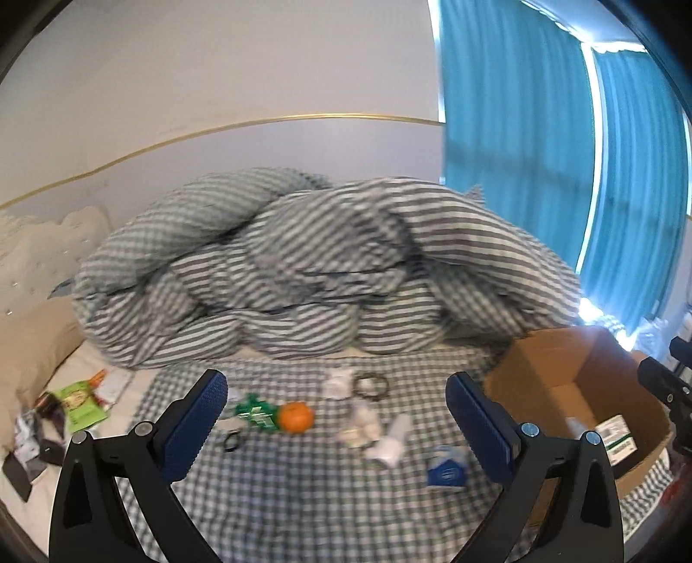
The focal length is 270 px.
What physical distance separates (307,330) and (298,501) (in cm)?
32.9

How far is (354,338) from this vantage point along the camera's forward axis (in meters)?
0.562

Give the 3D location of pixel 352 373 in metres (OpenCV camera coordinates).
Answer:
(0.031, 0.145, 0.491)

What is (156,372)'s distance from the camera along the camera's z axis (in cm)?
49.9

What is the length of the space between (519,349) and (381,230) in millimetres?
294

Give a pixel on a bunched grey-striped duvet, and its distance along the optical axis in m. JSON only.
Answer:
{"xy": [302, 277], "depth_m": 0.482}

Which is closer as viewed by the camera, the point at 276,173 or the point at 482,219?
the point at 482,219

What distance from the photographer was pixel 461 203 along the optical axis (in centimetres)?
38.2

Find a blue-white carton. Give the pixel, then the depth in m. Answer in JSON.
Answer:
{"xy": [447, 467], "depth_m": 0.297}

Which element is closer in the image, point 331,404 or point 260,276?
point 331,404

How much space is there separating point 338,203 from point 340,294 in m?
0.167

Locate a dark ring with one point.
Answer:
(371, 385)

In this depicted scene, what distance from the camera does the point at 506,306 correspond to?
1.304ft

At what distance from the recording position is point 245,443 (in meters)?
0.368

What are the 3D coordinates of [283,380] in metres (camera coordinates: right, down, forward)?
(-0.102, 0.162, 0.497)

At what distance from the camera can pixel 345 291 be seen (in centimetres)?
49.6

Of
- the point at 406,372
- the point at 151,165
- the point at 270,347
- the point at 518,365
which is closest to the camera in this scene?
the point at 518,365

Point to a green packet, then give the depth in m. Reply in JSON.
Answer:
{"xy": [255, 411], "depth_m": 0.402}

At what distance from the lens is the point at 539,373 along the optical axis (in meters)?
0.271

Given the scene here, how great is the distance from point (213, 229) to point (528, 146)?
71.33 inches

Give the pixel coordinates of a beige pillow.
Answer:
(34,341)

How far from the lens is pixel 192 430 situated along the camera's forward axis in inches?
3.02
